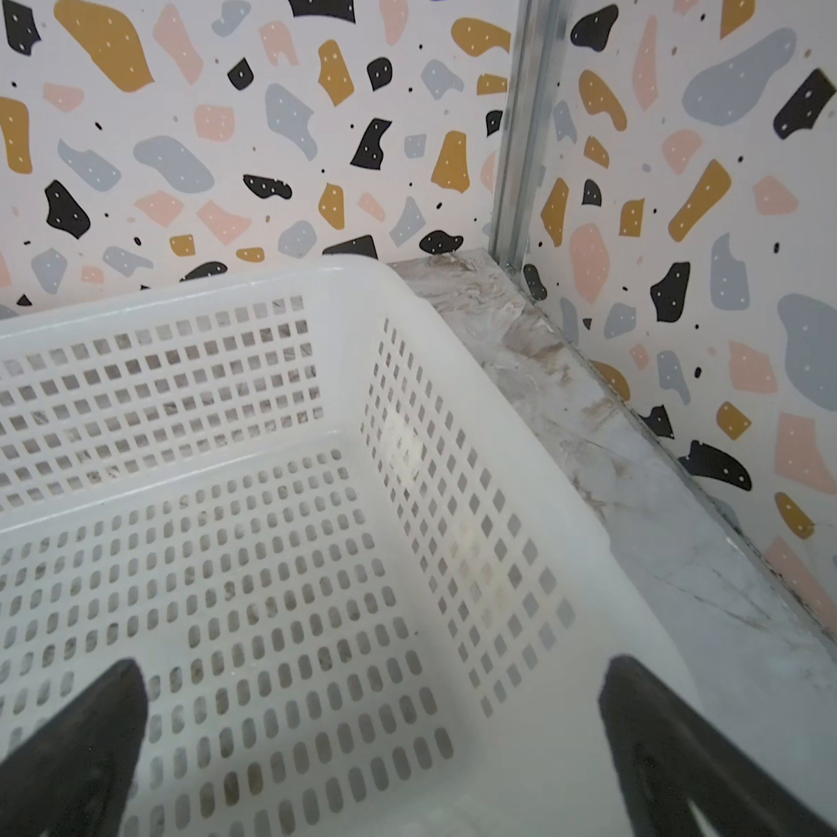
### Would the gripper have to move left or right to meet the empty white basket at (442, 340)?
right

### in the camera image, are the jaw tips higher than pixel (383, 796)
yes

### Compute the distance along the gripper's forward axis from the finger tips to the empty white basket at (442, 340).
0.138 metres

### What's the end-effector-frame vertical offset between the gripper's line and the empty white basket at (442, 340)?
up by 0.023 metres

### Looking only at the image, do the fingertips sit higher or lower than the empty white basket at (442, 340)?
lower

